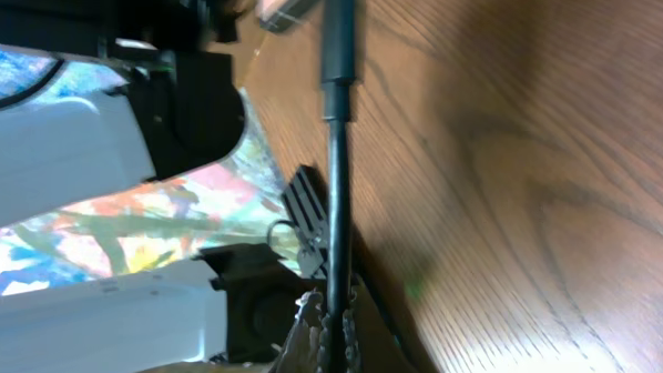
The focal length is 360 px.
Say the depth of the spot at (547, 234).

0.251 m

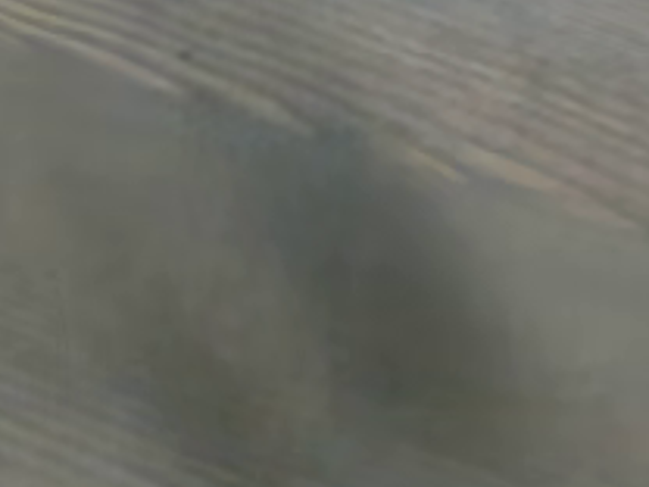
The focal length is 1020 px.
Say the depth of the spot at (419, 263).

0.445 m

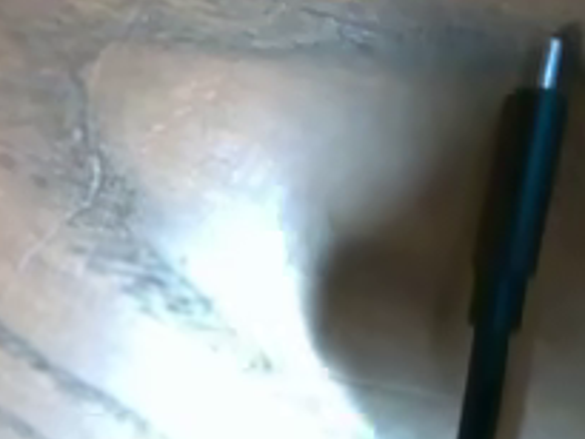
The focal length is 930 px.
Say the depth of the charger at (512, 198).

0.120 m

